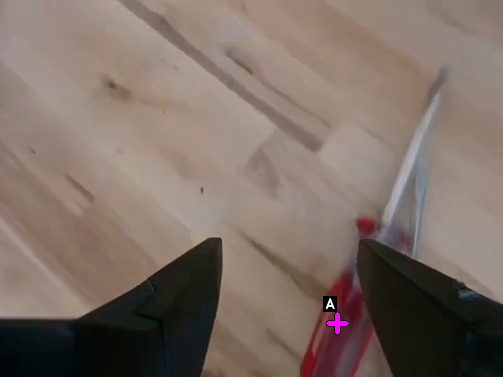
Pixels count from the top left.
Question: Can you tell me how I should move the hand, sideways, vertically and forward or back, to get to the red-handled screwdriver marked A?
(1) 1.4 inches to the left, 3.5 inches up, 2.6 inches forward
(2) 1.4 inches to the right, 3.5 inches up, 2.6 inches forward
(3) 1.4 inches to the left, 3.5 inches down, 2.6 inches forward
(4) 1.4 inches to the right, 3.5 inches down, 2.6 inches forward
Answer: 4

